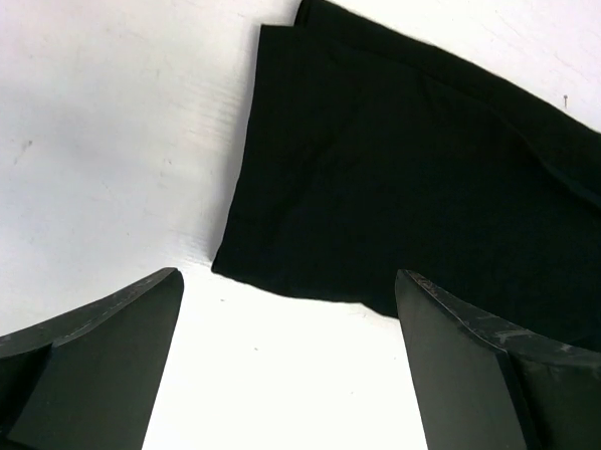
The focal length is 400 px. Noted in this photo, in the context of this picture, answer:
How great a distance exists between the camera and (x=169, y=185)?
0.816 feet

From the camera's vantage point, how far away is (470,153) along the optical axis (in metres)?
0.29

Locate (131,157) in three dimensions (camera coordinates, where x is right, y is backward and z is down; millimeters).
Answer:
(-103, -239, -41)

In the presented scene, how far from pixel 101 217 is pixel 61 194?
0.03 meters

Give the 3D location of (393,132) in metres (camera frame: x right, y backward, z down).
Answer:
(0.064, -0.274, -0.064)

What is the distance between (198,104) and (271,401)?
223 millimetres

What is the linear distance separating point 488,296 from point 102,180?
30.3 cm

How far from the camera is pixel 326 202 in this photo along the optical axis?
10.72 inches

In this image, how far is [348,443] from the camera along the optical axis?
33.4 centimetres

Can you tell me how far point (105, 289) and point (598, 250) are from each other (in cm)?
39.7

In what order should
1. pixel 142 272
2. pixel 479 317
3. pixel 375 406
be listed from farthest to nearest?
pixel 375 406 → pixel 142 272 → pixel 479 317

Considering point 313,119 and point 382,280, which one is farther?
point 382,280

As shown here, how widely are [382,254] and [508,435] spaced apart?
22.8cm

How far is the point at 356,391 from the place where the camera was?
32.4 centimetres

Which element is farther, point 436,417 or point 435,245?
point 435,245

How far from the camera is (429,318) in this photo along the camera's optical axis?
0.11 metres

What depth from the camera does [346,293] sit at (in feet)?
0.96

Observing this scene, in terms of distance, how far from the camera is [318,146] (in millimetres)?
263

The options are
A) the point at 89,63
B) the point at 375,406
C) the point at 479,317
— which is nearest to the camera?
the point at 479,317

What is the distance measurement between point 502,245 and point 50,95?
331 mm

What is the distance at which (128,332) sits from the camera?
10.6 cm

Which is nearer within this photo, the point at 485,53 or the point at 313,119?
the point at 313,119

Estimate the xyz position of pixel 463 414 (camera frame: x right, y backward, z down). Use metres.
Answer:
(0.036, -0.086, 0.042)
